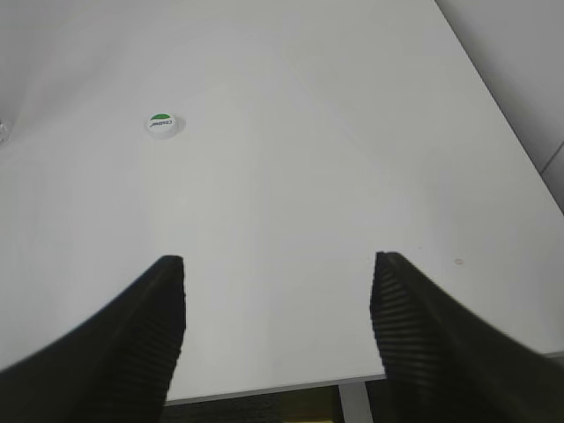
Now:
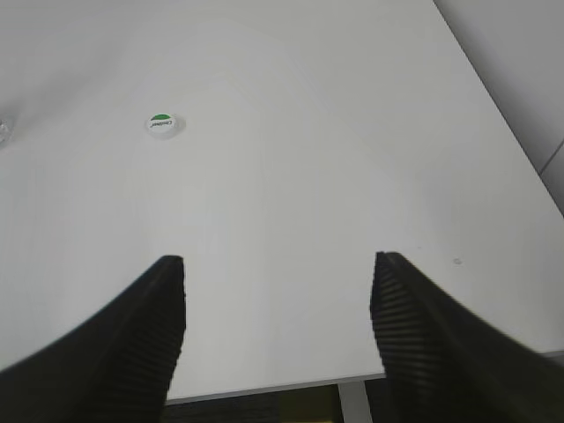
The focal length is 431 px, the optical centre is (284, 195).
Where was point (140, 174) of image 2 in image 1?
[140, 174]
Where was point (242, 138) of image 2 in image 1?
[242, 138]
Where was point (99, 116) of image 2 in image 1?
[98, 116]
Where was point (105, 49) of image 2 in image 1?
[104, 48]
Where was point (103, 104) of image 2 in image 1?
[103, 103]
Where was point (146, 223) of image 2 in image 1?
[146, 223]
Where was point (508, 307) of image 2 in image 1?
[509, 307]
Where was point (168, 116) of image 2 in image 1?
[168, 116]
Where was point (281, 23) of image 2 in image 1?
[281, 22]
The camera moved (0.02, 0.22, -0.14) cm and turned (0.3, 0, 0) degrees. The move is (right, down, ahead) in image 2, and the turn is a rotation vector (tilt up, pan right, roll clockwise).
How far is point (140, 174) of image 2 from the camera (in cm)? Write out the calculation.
In image 1: (140, 174)
Lens distortion: small
Without the rotation = (140, 174) rotated by (-0.3, 0, 0) degrees = (140, 176)
Disparity in y = 176 - 174 = 2 px, too small to triangulate
Depth ~ 43.4 cm
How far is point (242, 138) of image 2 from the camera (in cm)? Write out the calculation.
In image 1: (242, 138)
Lens distortion: small
Without the rotation = (242, 138) rotated by (-0.3, 0, 0) degrees = (242, 140)
Disparity in y = 140 - 138 = 2 px, too small to triangulate
Depth ~ 46.6 cm
